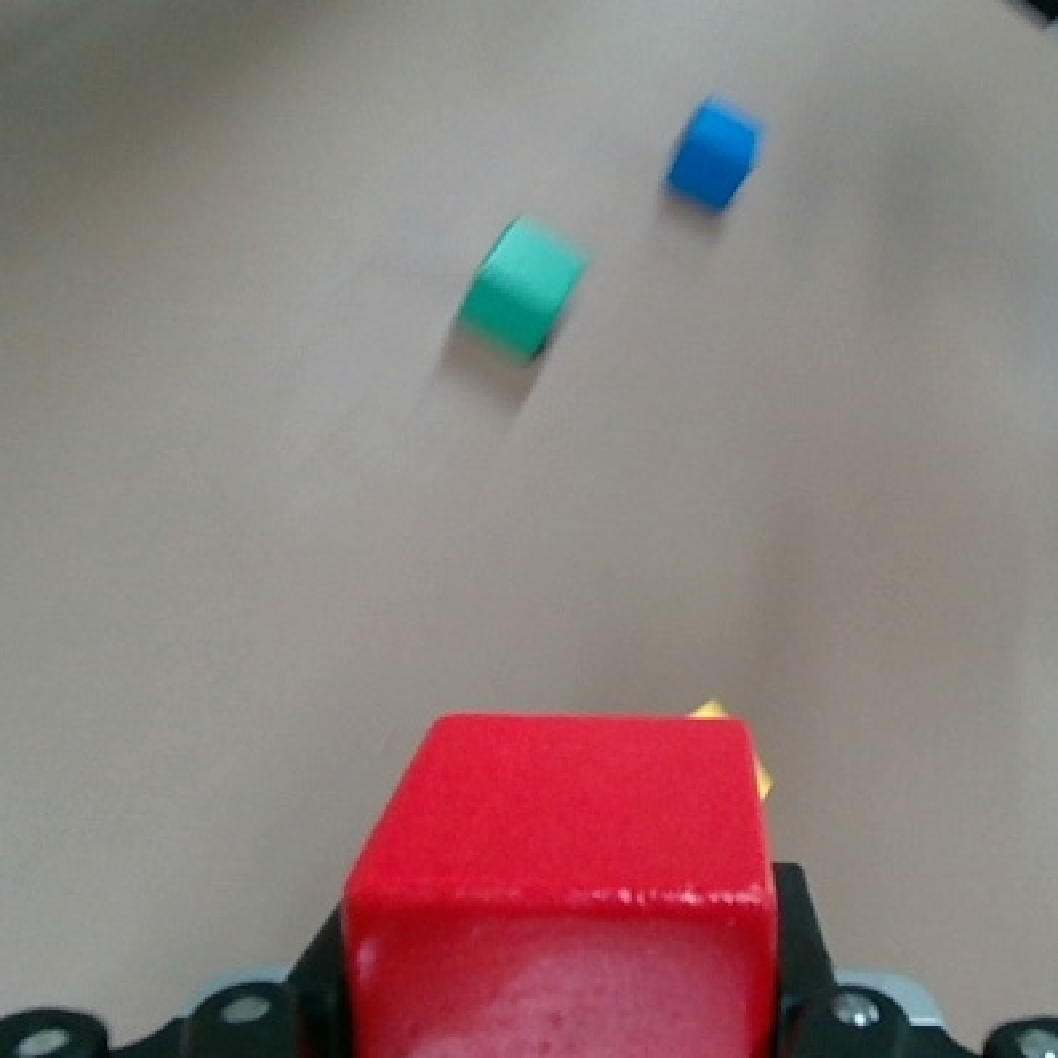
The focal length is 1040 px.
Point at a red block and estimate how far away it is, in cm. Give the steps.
Pixel: (566, 942)
Opposite edges: (345, 934), (776, 934)
Span in pixels = 776 - 345 = 431 px
Real span ≈ 5.1 cm
Distance from the camera = focal length × real span / span in pixels = 1040 × 5.1 / 431 = 12.3 cm
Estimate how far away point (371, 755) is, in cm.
45.3
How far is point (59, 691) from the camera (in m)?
0.406
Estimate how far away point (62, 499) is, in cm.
44.4
